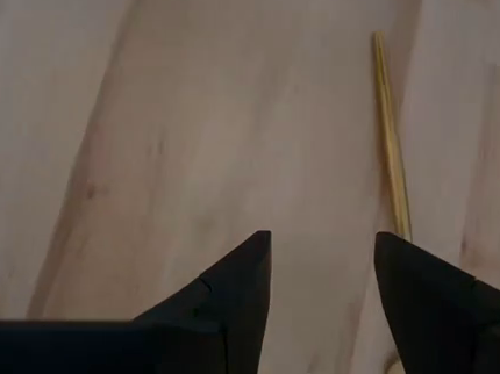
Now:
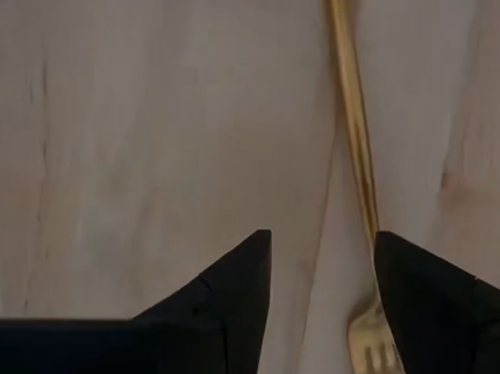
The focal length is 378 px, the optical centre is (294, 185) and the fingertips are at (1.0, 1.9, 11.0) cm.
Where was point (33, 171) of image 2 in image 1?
[138, 213]
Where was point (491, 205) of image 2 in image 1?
out of view
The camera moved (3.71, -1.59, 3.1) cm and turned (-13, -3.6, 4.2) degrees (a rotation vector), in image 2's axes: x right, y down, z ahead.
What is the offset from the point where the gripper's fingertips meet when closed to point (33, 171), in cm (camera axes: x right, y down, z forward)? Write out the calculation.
Same point in image 1: (138, 213)
Lens distortion: small
Without the rotation = (138, 213) rotated by (13, 3.6, -4.2) degrees = (164, 138)
Parallax in x = 164 − 33 = 131 px
Pixels from centre = 164 − 294 = -130 px
Depth = (focal length × move right − pixels from centre × move ahead) ÷ parallax = (378 × 3.71 − (-130) × 3.1) ÷ 131 = (1402.38 − (-403)) ÷ 131 = 1805.38 ÷ 131 = 13.8 cm
Right of the camera = (x − centre x) × depth ÷ focal length = (33 − 294) × 13.8 ÷ 378 = -9.5 cm
Down from the camera = (y − centre y) × depth ÷ focal length = (171 − 185) × 13.8 ÷ 378 = -0.5 cm
From the fingertips = (right, down, depth) − fingertips = (-9.5, -0.5, 13.8) − (1.0, 1.9, 11.0) = (-10.5, -2.4, 2.8) cm
Between the fingers? no
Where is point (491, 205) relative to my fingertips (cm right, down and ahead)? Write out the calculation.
Same point in image 1: out of view, so can't triangulate
Depth ≈ 16.5 cm
Right of the camera = (x − centre x) × depth ÷ focal length = (491 − 294) × 16.5 ÷ 378 = 8.6 cm
Down from the camera = (y − centre y) × depth ÷ focal length = (205 − 185) × 16.5 ÷ 378 = 0.9 cm
From the fingertips = (right, down, depth) − fingertips = (8.6, 0.9, 16.5) − (1.0, 1.9, 11.0) = (7.6, -1.0, 5.5) cm
Between the fingers? no
